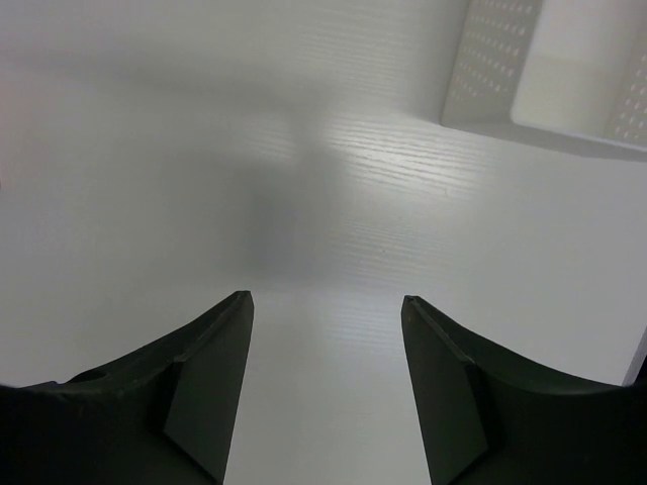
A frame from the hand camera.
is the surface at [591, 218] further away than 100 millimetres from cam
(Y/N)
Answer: Y
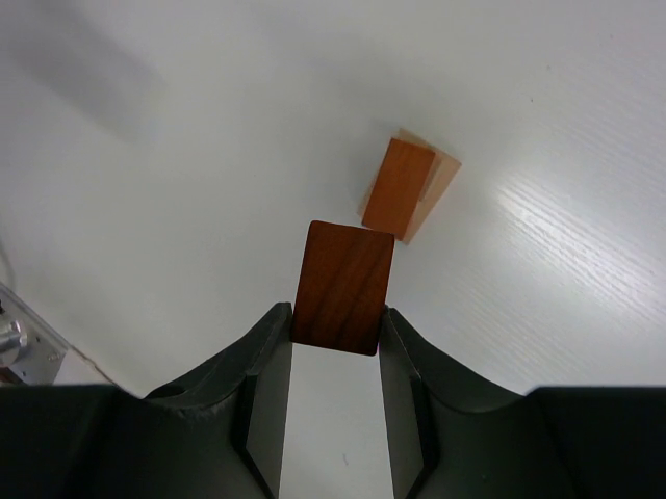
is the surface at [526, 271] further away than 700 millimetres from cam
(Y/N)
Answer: N
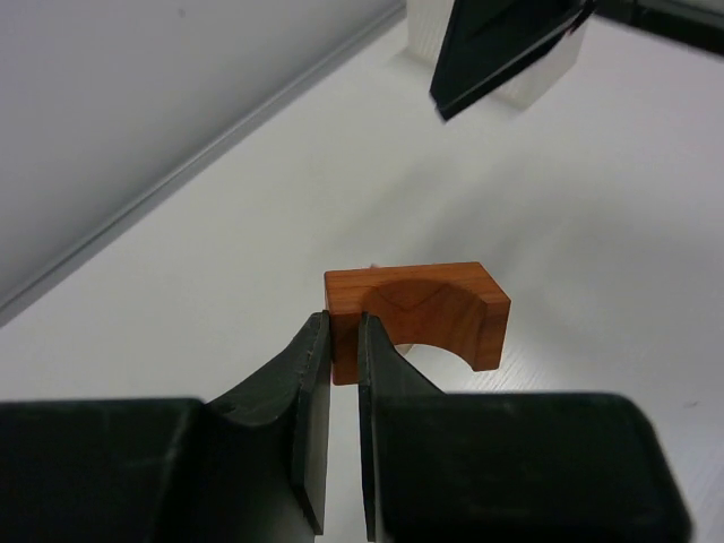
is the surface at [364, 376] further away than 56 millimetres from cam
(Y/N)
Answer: Y
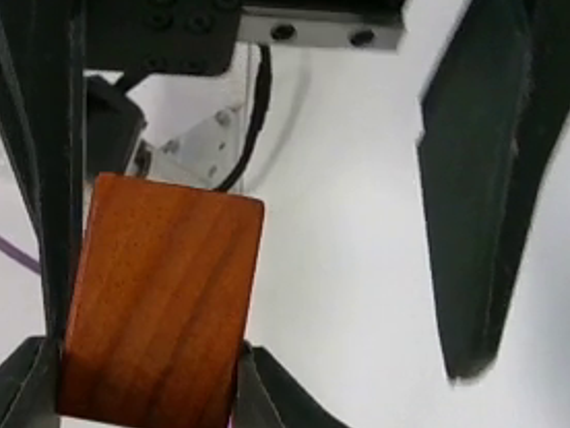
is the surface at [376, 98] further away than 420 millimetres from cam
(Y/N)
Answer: Y
